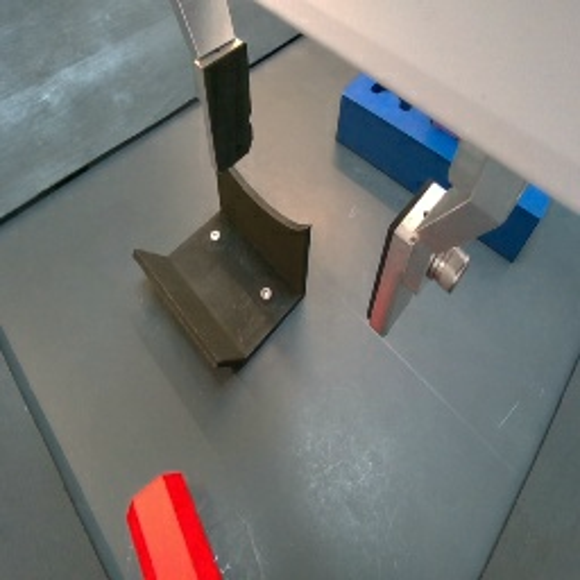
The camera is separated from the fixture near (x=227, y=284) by 338 mm.
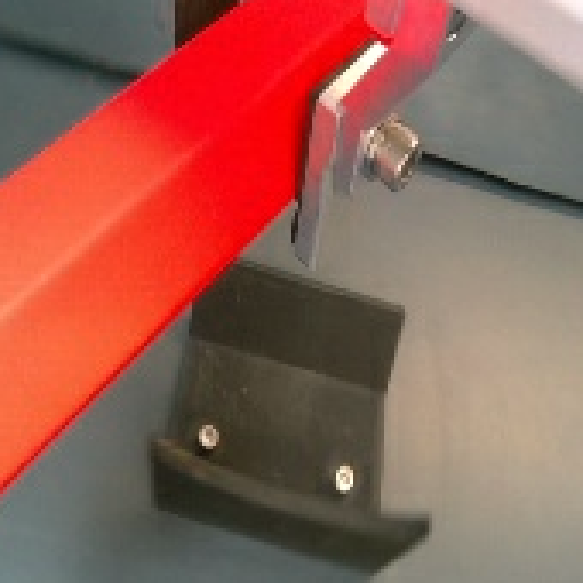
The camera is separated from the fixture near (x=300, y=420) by 308 mm.
